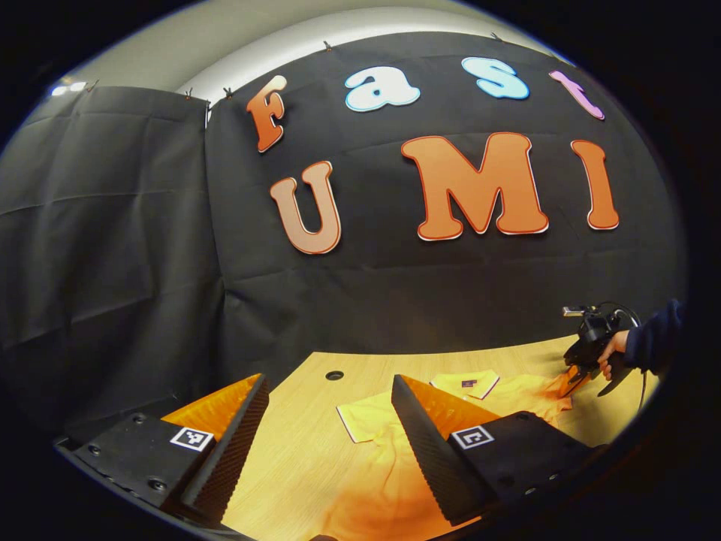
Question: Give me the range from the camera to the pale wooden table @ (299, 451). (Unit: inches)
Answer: Looks like 12.6 in.

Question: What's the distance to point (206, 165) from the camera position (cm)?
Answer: It's roughly 71.5 cm from the lens.

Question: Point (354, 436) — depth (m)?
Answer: Depth: 0.363 m.

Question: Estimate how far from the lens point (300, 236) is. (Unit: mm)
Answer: Point (300, 236) sits about 689 mm away.

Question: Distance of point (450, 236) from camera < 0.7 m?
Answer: yes

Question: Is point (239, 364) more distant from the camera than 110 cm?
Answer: no

